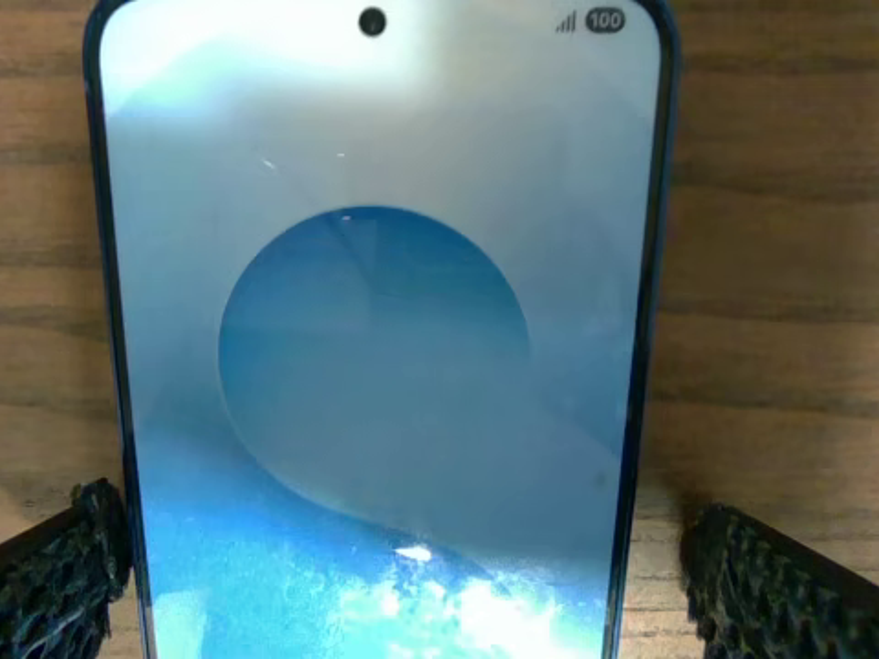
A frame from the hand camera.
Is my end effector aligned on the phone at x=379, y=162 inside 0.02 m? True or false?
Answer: false
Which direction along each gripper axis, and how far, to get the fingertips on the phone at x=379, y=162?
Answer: 0.003 m left / 0.058 m up / 0.007 m forward
